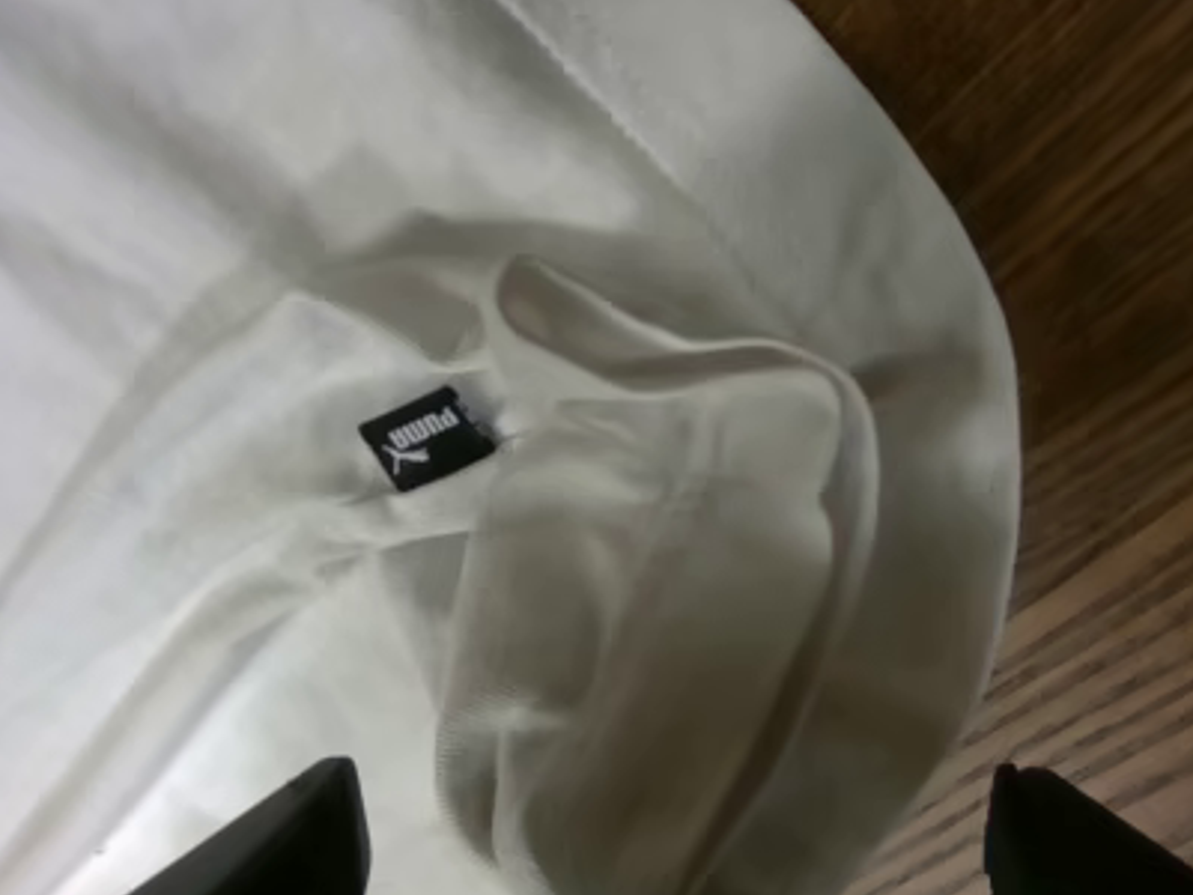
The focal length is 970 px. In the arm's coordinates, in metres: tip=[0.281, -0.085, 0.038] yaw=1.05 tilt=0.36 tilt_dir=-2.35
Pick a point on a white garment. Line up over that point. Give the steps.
White garment: pixel (213, 177)
Spot straight below the gripper: (810, 600)
Offset right in the picture ~ -0.103 m
Offset up in the picture ~ 0.055 m
Picture right, in the arm's axes = (cos(yaw), sin(yaw)) = (cos(1.05), sin(1.05)) = (0.498, 0.867)
Picture up, in the arm's axes = (-sin(yaw), cos(yaw)) = (-0.867, 0.498)
Move = offset right * picture right + offset up * picture up = -0.103 * (0.498, 0.867) + 0.055 * (-0.867, 0.498) = (-0.099, -0.062) m
Goal = tip + move = (0.281, -0.085) + (-0.099, -0.062) = (0.182, -0.147) m
Distance to move = sqrt((-0.099)**2 + (-0.062)**2) = 0.117 m
Lined up to begin with (within 0.02 m)? 0.117 >= 0.02, so no
